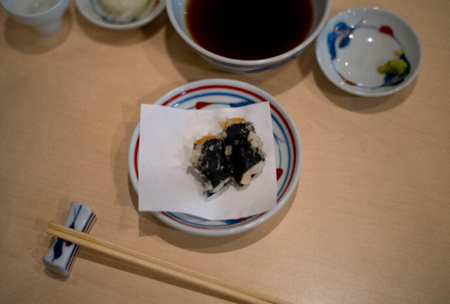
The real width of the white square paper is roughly 103 millimetres.
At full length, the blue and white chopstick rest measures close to 50 millimetres.
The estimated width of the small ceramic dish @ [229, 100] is 129 millimetres.
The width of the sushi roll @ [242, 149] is 27 millimetres.
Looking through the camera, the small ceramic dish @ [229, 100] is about 318 millimetres away.
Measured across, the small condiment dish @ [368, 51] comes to 77 millimetres.
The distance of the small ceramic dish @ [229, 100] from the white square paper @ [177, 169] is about 71 millimetres.
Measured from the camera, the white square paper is 295 millimetres away.
